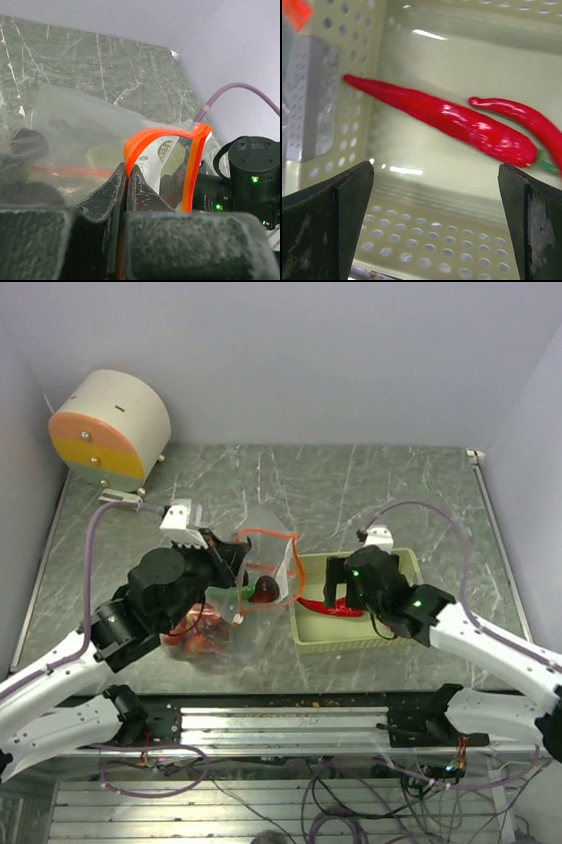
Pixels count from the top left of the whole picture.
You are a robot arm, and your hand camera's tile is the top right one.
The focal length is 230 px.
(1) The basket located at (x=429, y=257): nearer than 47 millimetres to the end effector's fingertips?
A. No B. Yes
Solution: A
